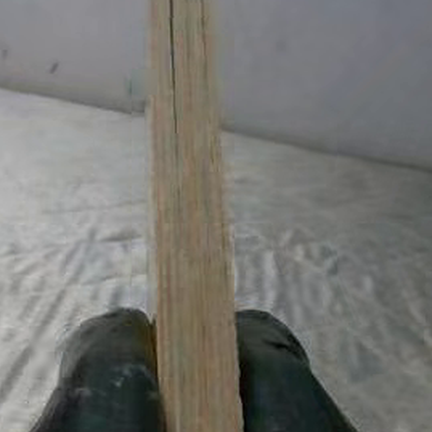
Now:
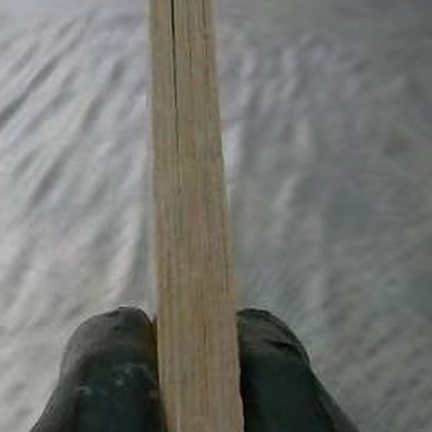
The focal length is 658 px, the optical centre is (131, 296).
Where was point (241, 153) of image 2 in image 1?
hidden
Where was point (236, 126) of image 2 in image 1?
hidden
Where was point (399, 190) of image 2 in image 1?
[363, 421]
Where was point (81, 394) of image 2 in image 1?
on the gripper
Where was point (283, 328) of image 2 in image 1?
on the gripper
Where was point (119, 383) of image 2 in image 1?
on the gripper
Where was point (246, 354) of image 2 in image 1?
on the gripper
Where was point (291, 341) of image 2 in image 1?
on the gripper
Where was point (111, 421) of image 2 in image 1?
on the gripper
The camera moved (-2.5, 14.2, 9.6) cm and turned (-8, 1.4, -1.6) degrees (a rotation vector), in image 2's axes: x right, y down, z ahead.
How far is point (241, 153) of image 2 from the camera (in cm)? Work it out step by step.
In image 1: hidden, so can't triangulate
Estimated depth ≈ 61.9 cm
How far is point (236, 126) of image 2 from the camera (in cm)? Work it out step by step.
In image 1: hidden, so can't triangulate
Estimated depth ≈ 66.6 cm
